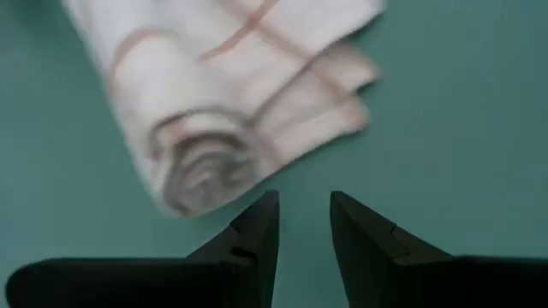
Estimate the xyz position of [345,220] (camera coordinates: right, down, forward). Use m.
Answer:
(0.020, 0.020, 0.082)

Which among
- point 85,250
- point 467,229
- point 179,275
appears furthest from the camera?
point 85,250

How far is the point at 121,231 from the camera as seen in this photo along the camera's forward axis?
162mm

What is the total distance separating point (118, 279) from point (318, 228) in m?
0.101

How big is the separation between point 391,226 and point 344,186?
55 mm

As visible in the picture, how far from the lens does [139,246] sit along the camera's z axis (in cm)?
15.5

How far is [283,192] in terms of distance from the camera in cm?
13.5

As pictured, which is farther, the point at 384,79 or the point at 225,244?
the point at 384,79

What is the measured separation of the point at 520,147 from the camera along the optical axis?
0.110 meters

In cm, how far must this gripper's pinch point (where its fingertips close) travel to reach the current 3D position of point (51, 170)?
19.3

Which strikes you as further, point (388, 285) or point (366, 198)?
point (366, 198)

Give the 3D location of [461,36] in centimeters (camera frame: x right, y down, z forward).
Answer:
(8.8, -5.7, 13.2)

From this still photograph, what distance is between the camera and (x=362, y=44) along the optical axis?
14.2cm

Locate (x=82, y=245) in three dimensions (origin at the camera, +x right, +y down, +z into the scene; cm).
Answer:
(-12.2, 5.6, 16.9)

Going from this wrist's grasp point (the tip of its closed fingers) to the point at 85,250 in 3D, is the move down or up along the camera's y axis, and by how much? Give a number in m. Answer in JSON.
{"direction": "down", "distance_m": 0.040}

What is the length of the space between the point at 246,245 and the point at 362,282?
3.3 centimetres

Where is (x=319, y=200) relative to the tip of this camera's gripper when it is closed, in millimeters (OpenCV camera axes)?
(8, 3, 20)

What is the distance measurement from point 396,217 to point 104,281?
0.362 ft

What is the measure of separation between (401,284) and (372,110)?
9.4cm

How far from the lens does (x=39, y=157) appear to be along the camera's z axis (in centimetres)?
20.2

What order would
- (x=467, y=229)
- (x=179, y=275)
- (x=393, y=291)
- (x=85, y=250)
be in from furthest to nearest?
(x=85, y=250) → (x=467, y=229) → (x=393, y=291) → (x=179, y=275)

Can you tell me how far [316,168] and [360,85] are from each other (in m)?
0.046

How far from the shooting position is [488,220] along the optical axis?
104mm

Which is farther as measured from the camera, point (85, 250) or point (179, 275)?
point (85, 250)

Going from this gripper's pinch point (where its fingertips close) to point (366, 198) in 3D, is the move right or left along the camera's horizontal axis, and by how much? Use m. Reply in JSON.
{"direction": "right", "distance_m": 0.028}

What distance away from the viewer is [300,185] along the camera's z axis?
0.439 ft

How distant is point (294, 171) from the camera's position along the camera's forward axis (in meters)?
0.136
